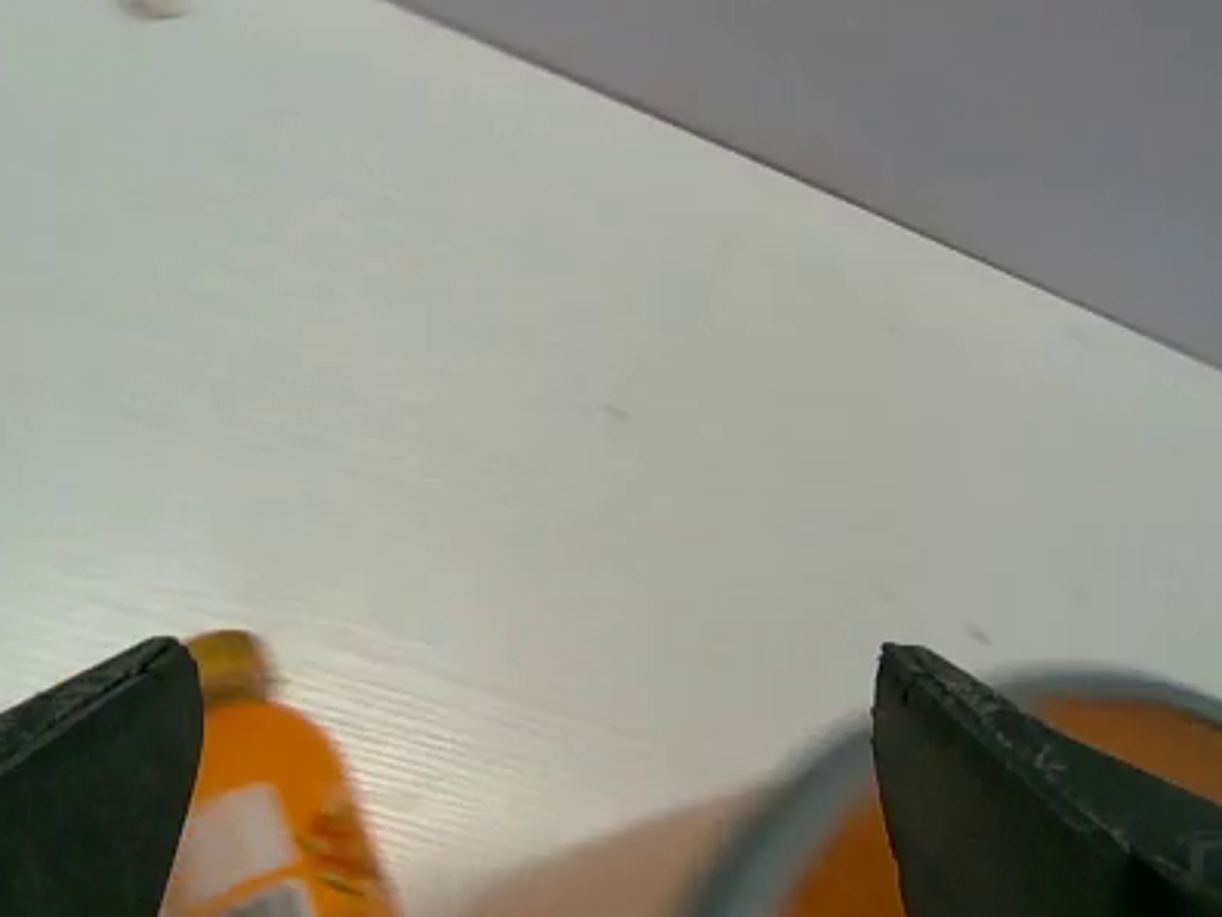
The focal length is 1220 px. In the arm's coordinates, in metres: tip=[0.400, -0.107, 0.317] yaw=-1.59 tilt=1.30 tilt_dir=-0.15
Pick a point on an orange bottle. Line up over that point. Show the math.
Orange bottle: at (285, 909)
Going straight down, the gripper lands at: (202, 871)
Gap right in the picture ≈ 0.022 m
Gap up in the picture ≈ -0.011 m
Picture right, in the arm's axes = (cos(yaw), sin(yaw)) = (cos(-1.59), sin(-1.59)) = (-0.019, -1.000)
Picture up, in the arm's axes = (-sin(yaw), cos(yaw)) = (1.000, -0.019)
Move = gap right × picture right + gap up × picture up = 0.022 × (-0.019, -1.000) + (-0.011) × (1.000, -0.019) = (-0.011, -0.022) m
Goal = tip + move = (0.400, -0.107) + (-0.011, -0.022) = (0.389, -0.129) m
Distance to move = √((-0.011)² + (-0.022)²) = 0.025 m
Lined up already (within 0.02 m)? 0.025 ≥ 0.02, so no
